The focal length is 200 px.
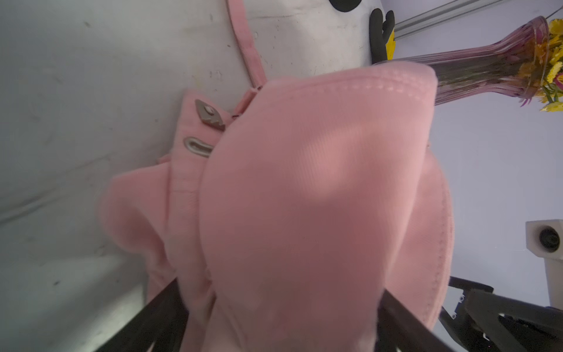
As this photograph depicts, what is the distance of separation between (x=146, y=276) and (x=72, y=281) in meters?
0.03

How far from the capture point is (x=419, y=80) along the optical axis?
0.06 metres

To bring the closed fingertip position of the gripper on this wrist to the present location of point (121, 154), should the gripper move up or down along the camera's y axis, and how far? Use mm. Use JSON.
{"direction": "up", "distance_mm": 59}

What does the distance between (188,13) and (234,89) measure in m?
0.05

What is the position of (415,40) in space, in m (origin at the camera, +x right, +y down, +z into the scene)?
(0.402, -0.363, 0.575)

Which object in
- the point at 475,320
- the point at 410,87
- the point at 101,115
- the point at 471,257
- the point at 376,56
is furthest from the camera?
the point at 471,257

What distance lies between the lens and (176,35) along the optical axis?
110 mm

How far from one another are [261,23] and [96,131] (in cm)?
14.2

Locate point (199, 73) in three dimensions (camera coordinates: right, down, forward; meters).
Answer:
(-0.048, -0.058, 0.121)

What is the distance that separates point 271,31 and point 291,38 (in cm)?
3.2

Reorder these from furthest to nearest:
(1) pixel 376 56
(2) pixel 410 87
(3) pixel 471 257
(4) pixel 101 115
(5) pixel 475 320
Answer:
(3) pixel 471 257 → (1) pixel 376 56 → (5) pixel 475 320 → (4) pixel 101 115 → (2) pixel 410 87

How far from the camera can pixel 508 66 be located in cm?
26.6

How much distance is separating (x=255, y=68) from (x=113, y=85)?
98 millimetres

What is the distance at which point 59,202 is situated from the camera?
7.8cm

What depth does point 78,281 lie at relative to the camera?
0.08 metres

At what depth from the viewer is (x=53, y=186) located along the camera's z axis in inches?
3.01

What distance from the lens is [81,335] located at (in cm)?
8.3

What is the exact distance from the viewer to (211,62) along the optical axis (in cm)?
12.8

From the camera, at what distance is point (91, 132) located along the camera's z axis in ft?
0.28

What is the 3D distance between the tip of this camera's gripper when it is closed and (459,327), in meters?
0.26

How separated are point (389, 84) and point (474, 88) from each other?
1.212 feet

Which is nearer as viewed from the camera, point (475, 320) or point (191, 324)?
point (191, 324)

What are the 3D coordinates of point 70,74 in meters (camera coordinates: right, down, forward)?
(-0.083, -0.037, 0.079)

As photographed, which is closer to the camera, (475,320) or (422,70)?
(422,70)

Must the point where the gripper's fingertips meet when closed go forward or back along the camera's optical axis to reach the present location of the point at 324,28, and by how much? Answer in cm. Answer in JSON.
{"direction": "forward", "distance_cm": 15.8}

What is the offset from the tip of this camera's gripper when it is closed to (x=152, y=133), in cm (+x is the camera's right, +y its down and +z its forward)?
(-6.5, -7.0, 0.7)
